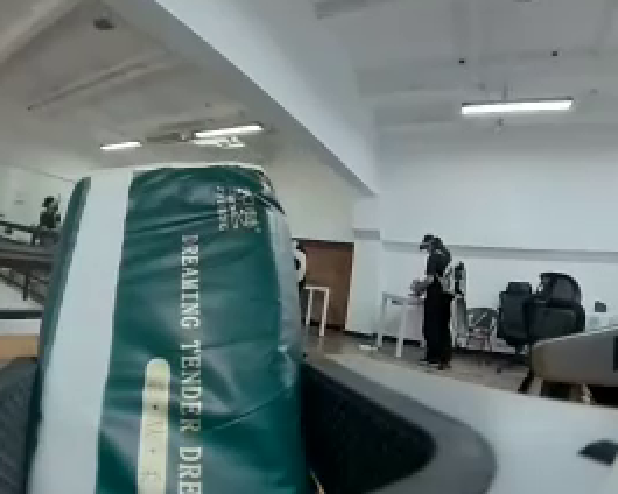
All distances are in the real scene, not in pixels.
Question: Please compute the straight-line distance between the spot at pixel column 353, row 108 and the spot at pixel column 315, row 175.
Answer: 1.8 m

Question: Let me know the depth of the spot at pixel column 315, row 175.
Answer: 5.8 m

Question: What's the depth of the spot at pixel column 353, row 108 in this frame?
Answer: 4.1 m

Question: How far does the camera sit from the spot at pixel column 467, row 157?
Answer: 5.1 m

